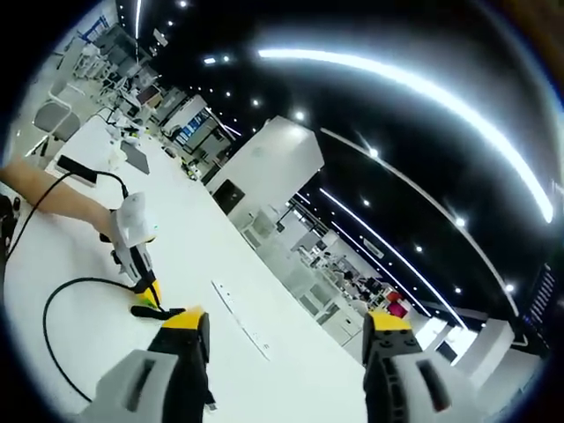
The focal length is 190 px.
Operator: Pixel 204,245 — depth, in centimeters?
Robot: It's 69.1 centimeters away.
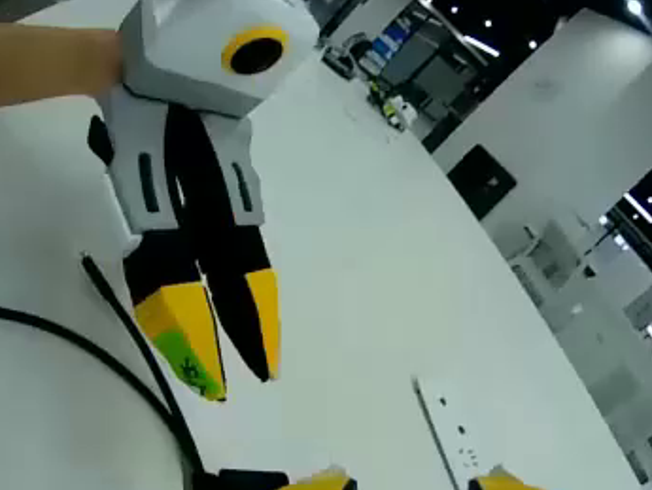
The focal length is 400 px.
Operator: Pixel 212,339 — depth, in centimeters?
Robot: It's 14.8 centimeters away.
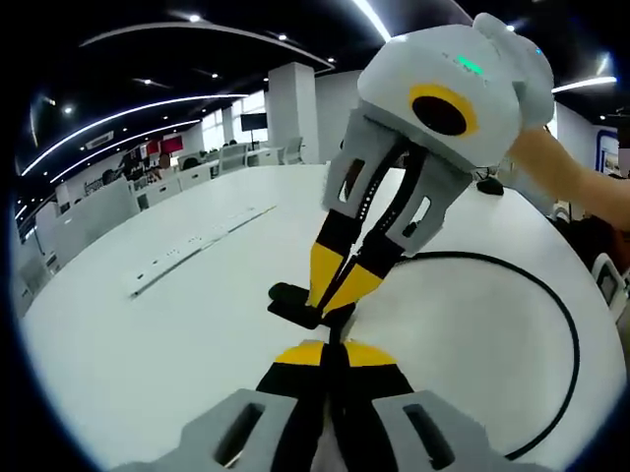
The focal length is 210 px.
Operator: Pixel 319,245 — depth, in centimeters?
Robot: It's 12.8 centimeters away.
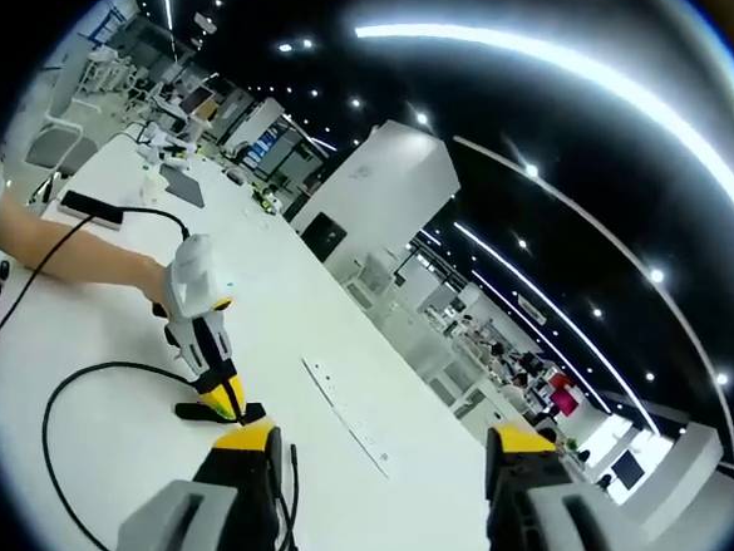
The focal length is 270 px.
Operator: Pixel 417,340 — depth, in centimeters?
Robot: It's 115.5 centimeters away.
